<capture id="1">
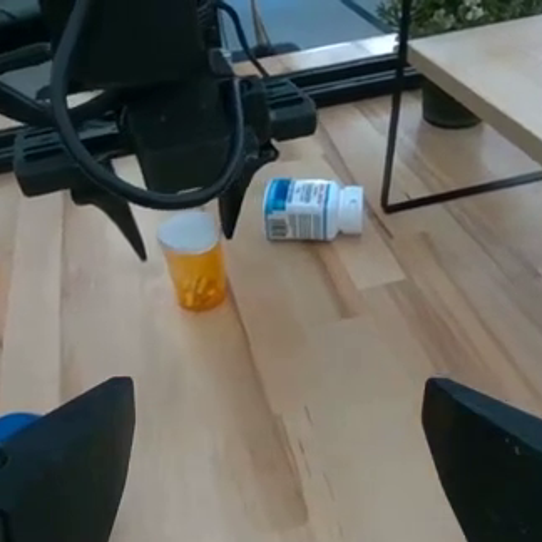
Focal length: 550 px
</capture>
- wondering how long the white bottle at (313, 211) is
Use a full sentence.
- Tip to tip, the white bottle at (313, 211) measures about 8 centimeters.
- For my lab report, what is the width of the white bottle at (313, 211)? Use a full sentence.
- In reality, the white bottle at (313, 211) is 5 centimeters wide.
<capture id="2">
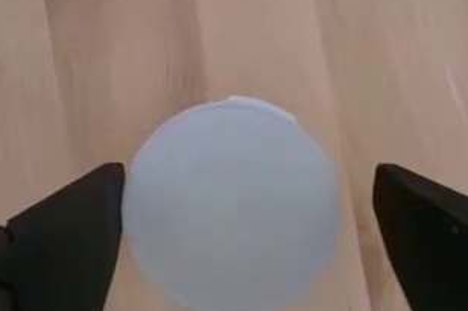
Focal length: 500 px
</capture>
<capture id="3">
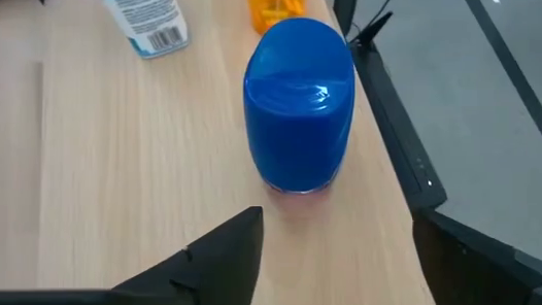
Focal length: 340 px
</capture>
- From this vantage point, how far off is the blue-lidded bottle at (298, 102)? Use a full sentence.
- From the viewpoint of this photo, the blue-lidded bottle at (298, 102) is 11 centimeters away.
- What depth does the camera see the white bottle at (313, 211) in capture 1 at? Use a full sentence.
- The depth of the white bottle at (313, 211) in capture 1 is 44 centimeters.
